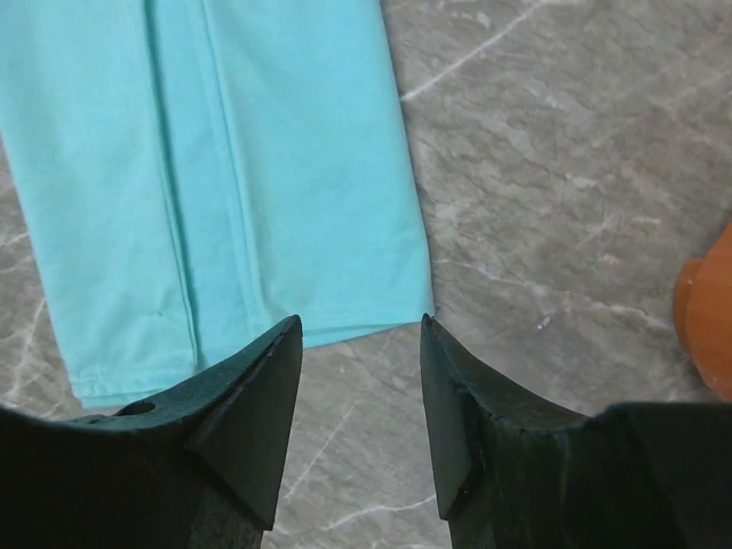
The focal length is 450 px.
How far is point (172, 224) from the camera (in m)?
0.28
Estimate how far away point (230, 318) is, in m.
0.28
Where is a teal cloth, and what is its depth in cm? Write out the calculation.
Location: (207, 149)
Endpoints: (23, 210), (404, 134)
Size in pixels = √((404 - 23)² + (210 - 134)²) = 389 px
Physical size ≈ 24.5 cm
Depth = focal length × physical size / size in pixels = 450 × 24.5 / 389 = 28.3 cm
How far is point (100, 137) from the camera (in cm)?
27.0
